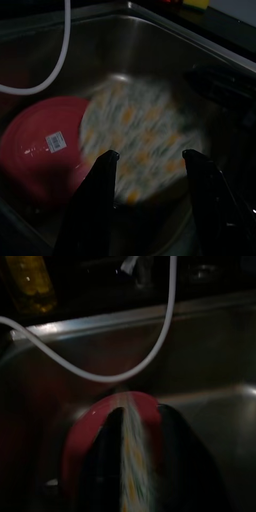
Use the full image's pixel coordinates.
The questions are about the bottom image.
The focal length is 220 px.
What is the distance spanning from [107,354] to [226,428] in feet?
0.860

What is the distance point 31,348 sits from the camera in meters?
0.342

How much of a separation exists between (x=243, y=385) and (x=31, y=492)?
42.2cm

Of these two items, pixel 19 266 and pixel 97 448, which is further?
pixel 19 266

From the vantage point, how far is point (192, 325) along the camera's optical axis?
1.183 ft

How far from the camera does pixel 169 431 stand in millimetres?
81

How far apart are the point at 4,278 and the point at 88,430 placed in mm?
298

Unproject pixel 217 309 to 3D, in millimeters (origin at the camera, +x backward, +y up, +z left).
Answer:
(-353, 123, -149)

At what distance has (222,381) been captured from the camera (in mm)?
426

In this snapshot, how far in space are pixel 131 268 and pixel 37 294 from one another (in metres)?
0.168

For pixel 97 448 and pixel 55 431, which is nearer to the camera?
pixel 97 448

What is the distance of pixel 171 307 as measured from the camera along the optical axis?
13.32 inches

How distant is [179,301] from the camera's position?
0.353 meters

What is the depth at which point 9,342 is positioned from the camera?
0.351 meters

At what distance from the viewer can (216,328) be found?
0.366 m

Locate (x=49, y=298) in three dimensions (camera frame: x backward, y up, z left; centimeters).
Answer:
(-36.7, 14.9, 13.7)

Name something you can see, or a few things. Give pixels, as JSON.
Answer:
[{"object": "flowered plate", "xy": [134, 458]}]

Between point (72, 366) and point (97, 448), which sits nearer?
point (97, 448)
